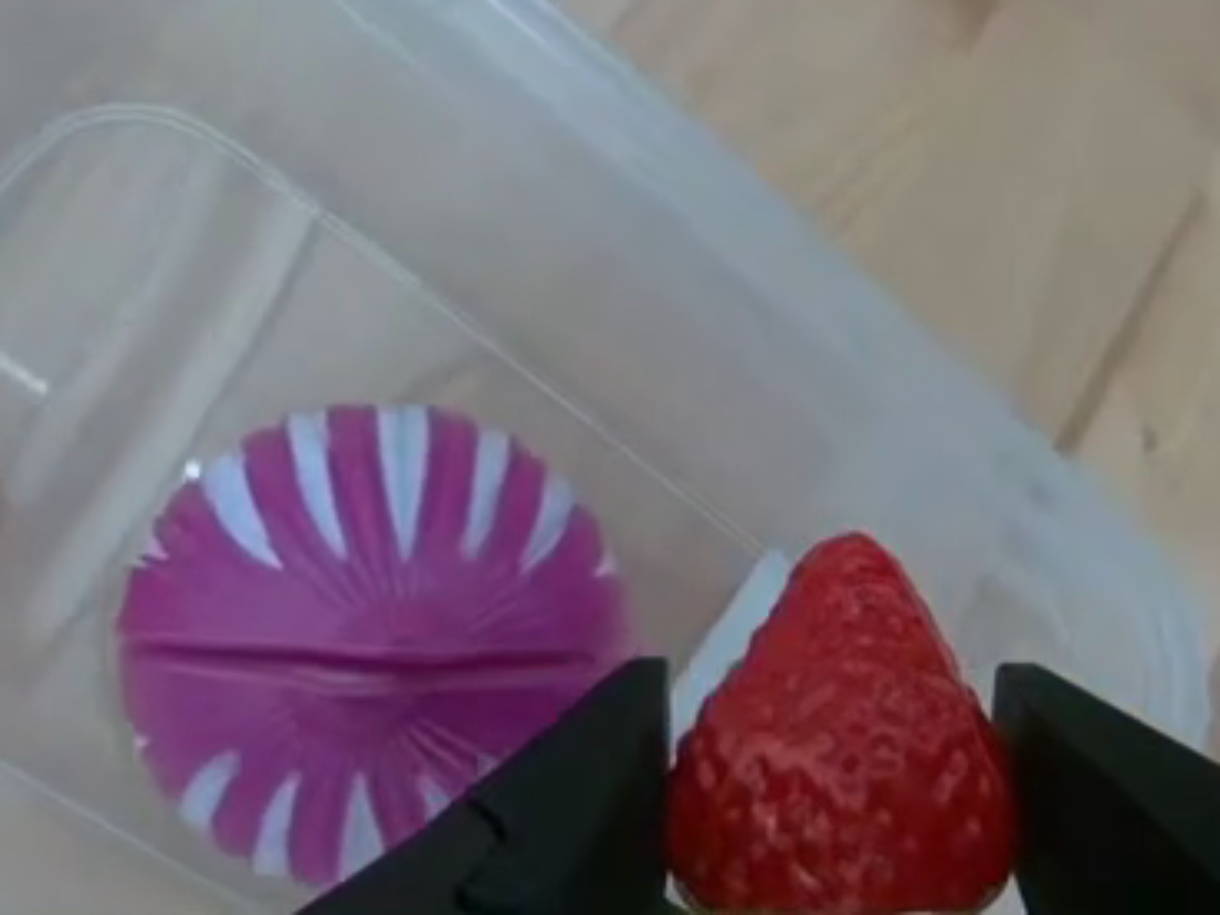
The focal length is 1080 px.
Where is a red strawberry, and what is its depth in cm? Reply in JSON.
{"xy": [843, 807], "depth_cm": 8.5}
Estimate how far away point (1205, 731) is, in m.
0.19
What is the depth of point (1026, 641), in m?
0.18
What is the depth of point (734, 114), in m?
0.16
